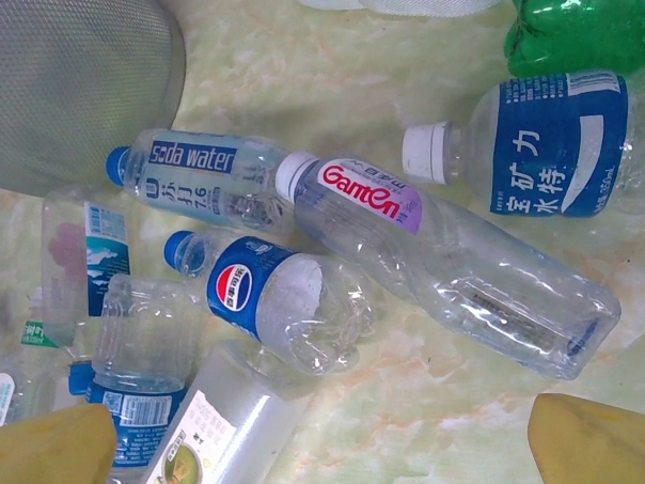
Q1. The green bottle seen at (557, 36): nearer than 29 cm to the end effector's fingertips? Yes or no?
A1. yes

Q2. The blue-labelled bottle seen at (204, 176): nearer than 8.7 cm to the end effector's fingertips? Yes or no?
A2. no

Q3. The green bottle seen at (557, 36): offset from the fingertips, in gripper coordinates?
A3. 10.4 cm right; 8.4 cm up; 13.3 cm forward

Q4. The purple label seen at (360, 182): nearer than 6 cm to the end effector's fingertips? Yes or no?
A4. no

